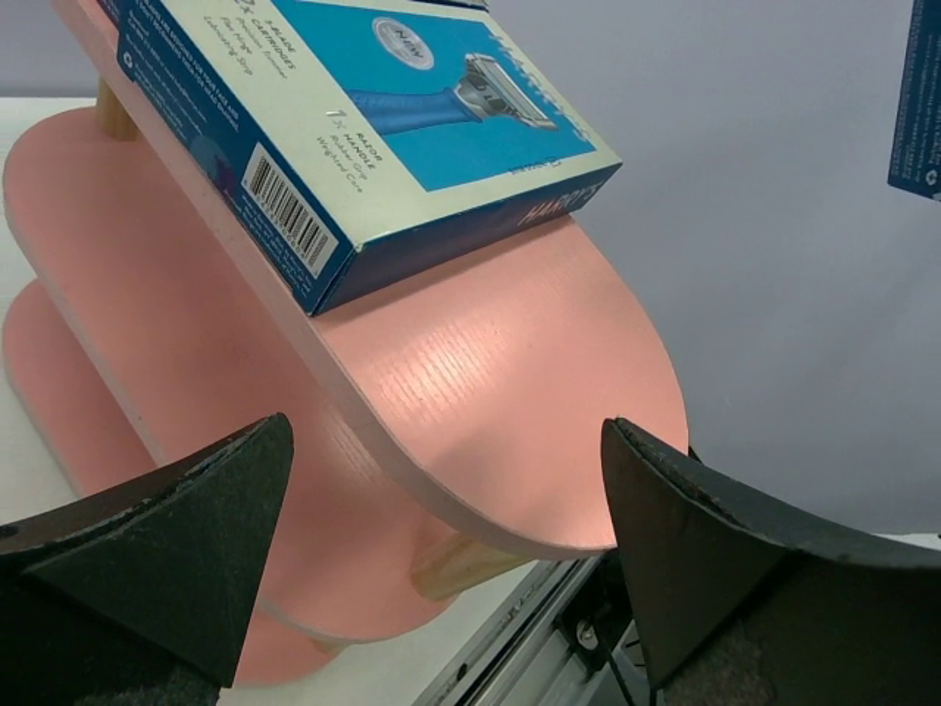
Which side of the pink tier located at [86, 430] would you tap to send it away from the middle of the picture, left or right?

right

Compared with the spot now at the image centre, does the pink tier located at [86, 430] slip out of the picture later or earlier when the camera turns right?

earlier

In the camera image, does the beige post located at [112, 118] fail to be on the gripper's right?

yes

